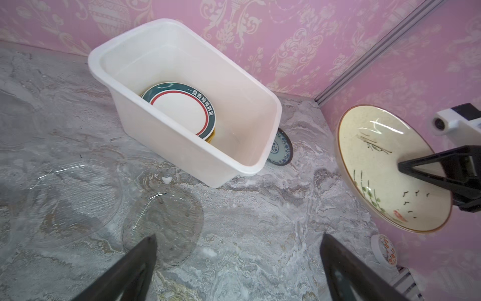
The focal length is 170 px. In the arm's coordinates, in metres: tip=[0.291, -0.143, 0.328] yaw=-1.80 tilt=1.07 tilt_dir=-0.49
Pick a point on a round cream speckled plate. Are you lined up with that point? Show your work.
Round cream speckled plate: pixel (377, 161)
Where the gripper would land if lowered straight down: (169, 254)
Offset right in the picture ≈ 0.254 m
Offset up in the picture ≈ 0.113 m
Picture right, in the arm's axes = (cos(yaw), sin(yaw)) = (cos(-1.80), sin(-1.80)) = (-0.227, -0.974)
Picture up, in the arm's axes = (-sin(yaw), cos(yaw)) = (0.974, -0.227)
Move = offset right × picture right + offset up × picture up = 0.254 × (-0.227, -0.974) + 0.113 × (0.974, -0.227) = (0.052, -0.273) m
New position = tip + move = (0.291, -0.143) + (0.052, -0.273) = (0.343, -0.416) m
Length of the move = √(0.052² + (-0.273)²) = 0.278 m
Lined up (within 0.02 m)? 0.278 ≥ 0.02, so no
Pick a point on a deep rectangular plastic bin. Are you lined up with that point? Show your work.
Deep rectangular plastic bin: pixel (169, 140)
Where the gripper would land if lowered straight down: (169, 254)
Offset right in the picture ≈ -0.046 m
Offset up in the picture ≈ 0.178 m
Picture right, in the arm's axes = (cos(yaw), sin(yaw)) = (cos(-1.80), sin(-1.80)) = (-0.227, -0.974)
Picture up, in the arm's axes = (-sin(yaw), cos(yaw)) = (0.974, -0.227)
Move = offset right × picture right + offset up × picture up = -0.046 × (-0.227, -0.974) + 0.178 × (0.974, -0.227) = (0.184, 0.004) m
New position = tip + move = (0.291, -0.143) + (0.184, 0.004) = (0.475, -0.139) m
Length of the move = √(0.184² + 0.004²) = 0.184 m
Lined up (within 0.02 m)? 0.184 ≥ 0.02, so no
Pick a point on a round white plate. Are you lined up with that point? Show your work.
Round white plate: pixel (179, 109)
Where the gripper would land if lowered straight down: (169, 254)
Offset right in the picture ≈ -0.039 m (as if seen from straight overhead; perspective puts the point's pixel right of the landing spot)
Offset up in the picture ≈ 0.303 m
Picture right, in the arm's axes = (cos(yaw), sin(yaw)) = (cos(-1.80), sin(-1.80)) = (-0.227, -0.974)
Picture up, in the arm's axes = (-sin(yaw), cos(yaw)) = (0.974, -0.227)
Move = offset right × picture right + offset up × picture up = -0.039 × (-0.227, -0.974) + 0.303 × (0.974, -0.227) = (0.304, -0.031) m
New position = tip + move = (0.291, -0.143) + (0.304, -0.031) = (0.595, -0.174) m
Length of the move = √(0.304² + (-0.031)²) = 0.306 m
Lined up (within 0.02 m)? 0.306 ≥ 0.02, so no
